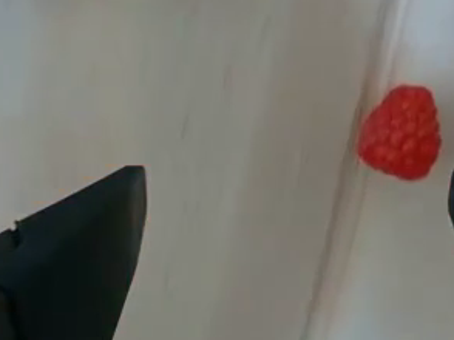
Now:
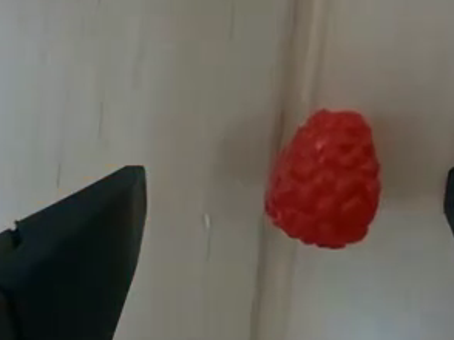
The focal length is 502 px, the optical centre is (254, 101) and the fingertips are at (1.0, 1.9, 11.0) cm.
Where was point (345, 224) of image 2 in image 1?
[421, 159]
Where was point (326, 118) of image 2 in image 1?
[407, 88]
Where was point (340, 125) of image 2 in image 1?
[418, 94]
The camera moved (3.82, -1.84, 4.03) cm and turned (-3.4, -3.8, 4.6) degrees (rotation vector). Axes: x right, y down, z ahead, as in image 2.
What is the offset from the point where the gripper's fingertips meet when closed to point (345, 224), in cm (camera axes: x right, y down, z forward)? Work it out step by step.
Match in image 1: (421, 159)
Lens distortion: small
Without the rotation = (421, 159) rotated by (3.4, 3.8, -4.6) degrees = (461, 115)
Disparity in x = 461 - 345 = 116 px
Pixels from centre = 461 - 254 = 207 px
Depth = (focal length * move right - pixels from centre * move ahead) / disparity = (502 * 3.82 - 207 * 4.03) / 116 = (1917.64 - 834.21) / 116 = 1083.43 / 116 = 9.3 cm
Right of the camera = (x - centre x) * depth / focal length = (345 - 254) * 9.3 / 502 = 1.7 cm
Down from the camera = (y - centre y) * depth / focal length = (224 - 101) * 9.3 / 502 = 2.3 cm
From the fingertips = (right, down, depth) - fingertips = (1.7, 2.3, 9.3) - (1.0, 1.9, 11.0) = (0.7, 0.4, -1.7) cm
Is that point where the fingertips would close? yes
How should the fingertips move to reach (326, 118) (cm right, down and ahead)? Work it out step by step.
Match in image 1: (407, 88)
Lens distortion: small
Without the rotation = (407, 88) rotated by (3.4, 3.8, -4.6) degrees = (442, 44)
Disparity in x = 442 - 326 = 116 px
Pixels from centre = 442 - 254 = 188 px
Depth = (focal length * move right - pixels from centre * move ahead) / disparity = (502 * 3.82 - 188 * 4.03) / 116 = (1917.64 - 757.64) / 116 = 1160 / 116 = 10.0 cm
Right of the camera = (x - centre x) * depth / focal length = (326 - 254) * 10.0 / 502 = 1.4 cm
Down from the camera = (y - centre y) * depth / focal length = (118 - 101) * 10.0 / 502 = 0.3 cm
From the fingertips = (right, down, depth) - fingertips = (1.4, 0.3, 10.0) - (1.0, 1.9, 11.0) = (0.4, -1.6, -1.0) cm
Is that point where the fingertips would close? maybe
